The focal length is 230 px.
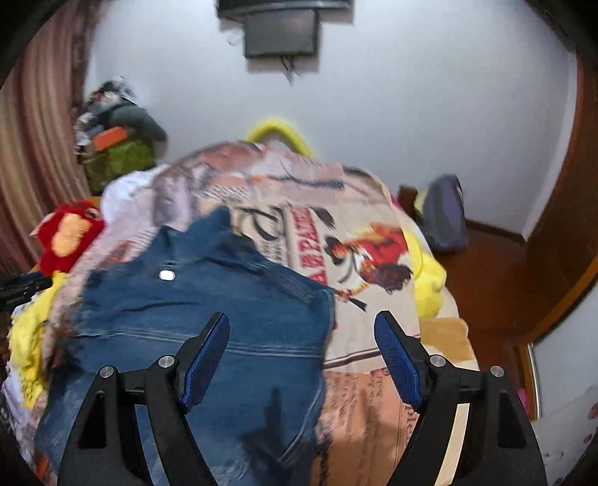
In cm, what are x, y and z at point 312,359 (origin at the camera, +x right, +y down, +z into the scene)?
(1.2, 12.8, 25.2)

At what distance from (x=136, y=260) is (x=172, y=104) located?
146.8 cm

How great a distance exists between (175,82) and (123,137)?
0.514 m

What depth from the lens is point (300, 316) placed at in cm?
28.4

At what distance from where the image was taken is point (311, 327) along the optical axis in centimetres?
27.1

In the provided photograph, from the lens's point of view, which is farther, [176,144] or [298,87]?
[176,144]

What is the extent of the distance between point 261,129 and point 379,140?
72.5 cm

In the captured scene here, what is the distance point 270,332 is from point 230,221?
0.190 meters

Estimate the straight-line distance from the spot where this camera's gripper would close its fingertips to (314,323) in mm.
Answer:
156

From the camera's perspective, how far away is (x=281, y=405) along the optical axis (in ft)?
0.704

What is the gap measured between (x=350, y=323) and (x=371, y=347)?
4.6cm

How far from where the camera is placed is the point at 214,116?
1.245 metres

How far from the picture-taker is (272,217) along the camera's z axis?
413 millimetres

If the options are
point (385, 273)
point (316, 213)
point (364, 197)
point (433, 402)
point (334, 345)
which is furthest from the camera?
point (364, 197)

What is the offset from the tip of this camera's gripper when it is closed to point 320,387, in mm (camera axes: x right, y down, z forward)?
(21, 120, 103)

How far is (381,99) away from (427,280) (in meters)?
1.141

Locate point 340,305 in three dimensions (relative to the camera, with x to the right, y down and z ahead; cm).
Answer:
(5.7, 7.9, 32.6)

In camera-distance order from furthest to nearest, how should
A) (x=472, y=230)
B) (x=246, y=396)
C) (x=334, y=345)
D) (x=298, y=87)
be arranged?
(x=472, y=230), (x=298, y=87), (x=334, y=345), (x=246, y=396)

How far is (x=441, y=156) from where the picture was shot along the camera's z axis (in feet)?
3.801

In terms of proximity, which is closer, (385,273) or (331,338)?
(331,338)

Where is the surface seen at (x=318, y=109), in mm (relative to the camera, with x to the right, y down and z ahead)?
(95, -825, 1145)

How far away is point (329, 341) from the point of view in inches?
11.25

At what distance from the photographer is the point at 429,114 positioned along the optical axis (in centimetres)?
100.2

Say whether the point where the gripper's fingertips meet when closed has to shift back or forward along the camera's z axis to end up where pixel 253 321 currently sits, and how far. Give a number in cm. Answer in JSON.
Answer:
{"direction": "forward", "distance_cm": 14.3}

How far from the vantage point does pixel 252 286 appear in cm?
31.0

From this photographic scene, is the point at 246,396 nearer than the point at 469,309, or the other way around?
the point at 246,396

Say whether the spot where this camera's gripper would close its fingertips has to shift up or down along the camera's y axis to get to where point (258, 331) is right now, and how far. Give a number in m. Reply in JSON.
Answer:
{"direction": "down", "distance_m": 0.060}
